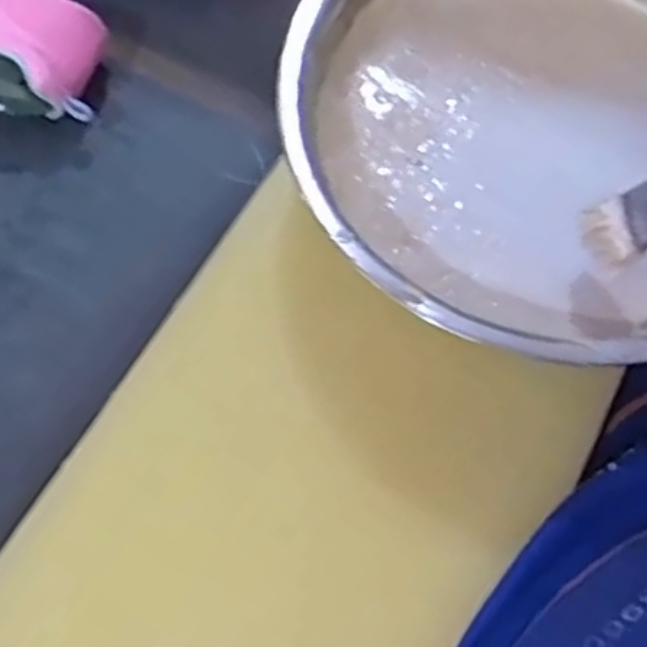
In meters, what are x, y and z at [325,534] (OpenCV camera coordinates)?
(0.002, 0.119, 0.529)

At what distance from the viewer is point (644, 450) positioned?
521 millimetres

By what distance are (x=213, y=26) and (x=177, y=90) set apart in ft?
0.248

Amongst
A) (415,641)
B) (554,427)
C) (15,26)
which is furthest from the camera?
(15,26)

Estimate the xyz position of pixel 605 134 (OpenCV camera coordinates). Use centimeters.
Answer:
(19.5, -13.1, 60.8)

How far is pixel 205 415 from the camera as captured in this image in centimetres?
54.2

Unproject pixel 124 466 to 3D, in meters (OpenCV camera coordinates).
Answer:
(-0.113, 0.080, 0.533)

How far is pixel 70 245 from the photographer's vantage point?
0.655 metres

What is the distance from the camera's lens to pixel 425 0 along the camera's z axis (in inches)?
24.03

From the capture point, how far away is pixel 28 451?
0.617m

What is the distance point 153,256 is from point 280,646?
278mm

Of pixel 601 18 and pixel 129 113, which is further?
pixel 129 113

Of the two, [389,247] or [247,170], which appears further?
[247,170]

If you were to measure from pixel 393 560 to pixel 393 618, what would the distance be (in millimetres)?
30

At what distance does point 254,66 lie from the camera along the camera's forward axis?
0.711 metres

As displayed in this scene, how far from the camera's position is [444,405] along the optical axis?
0.587 metres

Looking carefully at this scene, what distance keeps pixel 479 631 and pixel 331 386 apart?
16.4 cm

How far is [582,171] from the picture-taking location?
0.594 metres

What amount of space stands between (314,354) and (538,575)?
0.602 feet

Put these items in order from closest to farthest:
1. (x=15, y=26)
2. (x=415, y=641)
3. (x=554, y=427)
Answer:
(x=415, y=641)
(x=554, y=427)
(x=15, y=26)

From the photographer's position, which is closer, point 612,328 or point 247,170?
point 612,328

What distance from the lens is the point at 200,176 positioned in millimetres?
668

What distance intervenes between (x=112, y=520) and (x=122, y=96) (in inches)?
13.47
